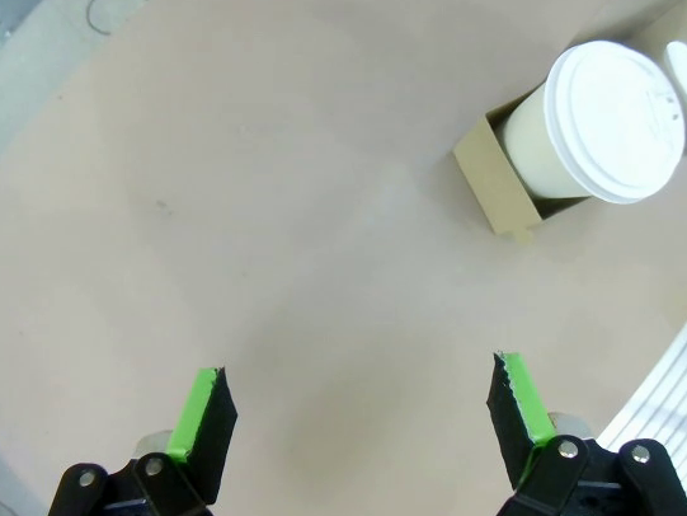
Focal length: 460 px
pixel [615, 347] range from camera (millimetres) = 373
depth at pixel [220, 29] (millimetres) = 377
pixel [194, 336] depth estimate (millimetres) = 365
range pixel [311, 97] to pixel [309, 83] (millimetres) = 14
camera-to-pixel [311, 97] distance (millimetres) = 376
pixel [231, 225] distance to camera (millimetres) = 370
